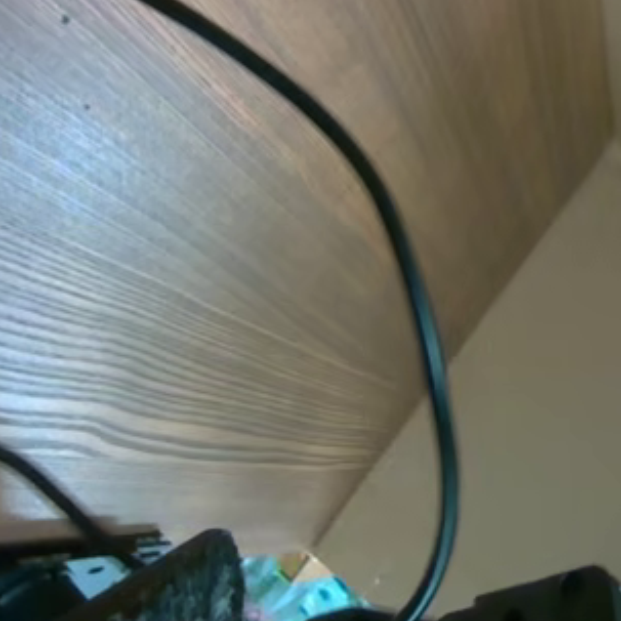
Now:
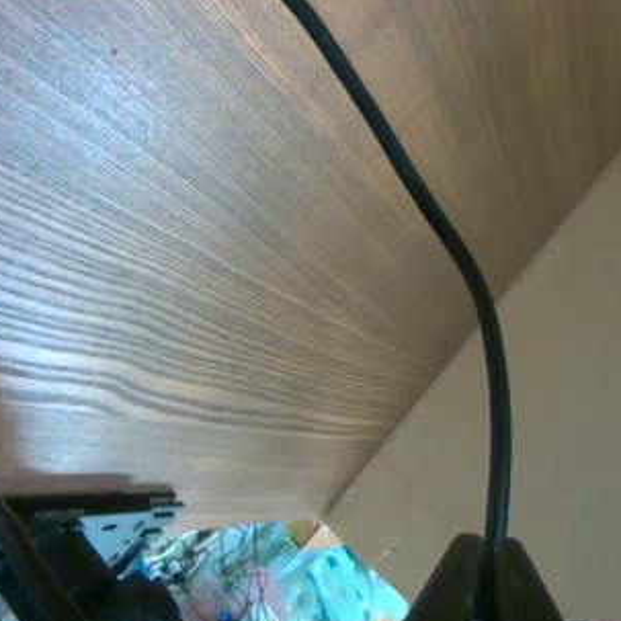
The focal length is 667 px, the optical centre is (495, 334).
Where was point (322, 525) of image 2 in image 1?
[311, 557]
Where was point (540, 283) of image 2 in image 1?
[516, 305]
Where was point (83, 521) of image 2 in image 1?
[69, 565]
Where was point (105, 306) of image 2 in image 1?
[85, 350]
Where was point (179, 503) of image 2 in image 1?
[165, 542]
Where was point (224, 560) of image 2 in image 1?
hidden
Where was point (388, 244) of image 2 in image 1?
[363, 276]
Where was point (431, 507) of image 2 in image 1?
[419, 532]
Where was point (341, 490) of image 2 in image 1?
[328, 521]
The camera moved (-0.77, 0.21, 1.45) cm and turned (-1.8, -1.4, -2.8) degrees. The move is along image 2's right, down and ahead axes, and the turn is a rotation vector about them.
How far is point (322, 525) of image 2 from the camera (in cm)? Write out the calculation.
Same point in image 1: (311, 557)
Lens distortion: small
With the camera's turn undone = (311, 557) rotated by (1.8, 1.4, 2.8) degrees = (320, 524)
Disparity in x = 320 - 322 = -2 px, too small to triangulate
Depth by eye ≈ 100.9 cm
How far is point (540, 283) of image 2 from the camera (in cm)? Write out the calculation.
Same point in image 1: (516, 305)
Lens distortion: small
With the camera's turn undone = (516, 305) rotated by (1.8, 1.4, 2.8) degrees = (534, 285)
Disparity in x = 534 - 540 = -6 px, too small to triangulate
Depth by eye ≈ 100.1 cm
